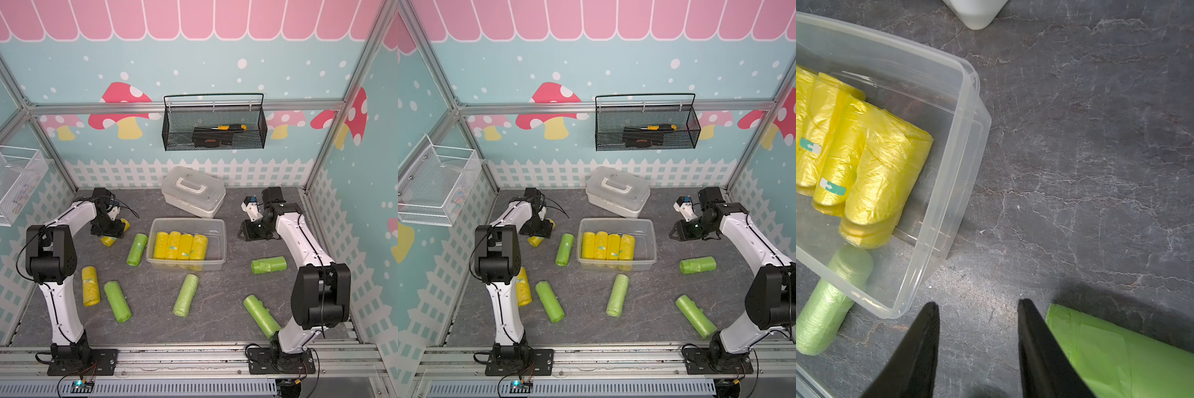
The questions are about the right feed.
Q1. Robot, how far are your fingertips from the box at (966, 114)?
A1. The straight-line distance between the gripper tips and the box at (966, 114) is 0.121 m.

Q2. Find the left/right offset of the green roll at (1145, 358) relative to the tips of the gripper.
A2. The left-right offset of the green roll at (1145, 358) with respect to the end effector is 0.125 m to the right.

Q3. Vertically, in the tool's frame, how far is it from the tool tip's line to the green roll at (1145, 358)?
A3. To bring the jaws onto the green roll at (1145, 358) vertically in the wrist view, the gripper should travel 0.090 m down.

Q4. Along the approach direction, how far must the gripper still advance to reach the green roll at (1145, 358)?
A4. In the pointing direction, the distance still to close between the jaws and the green roll at (1145, 358) is 0.036 m.

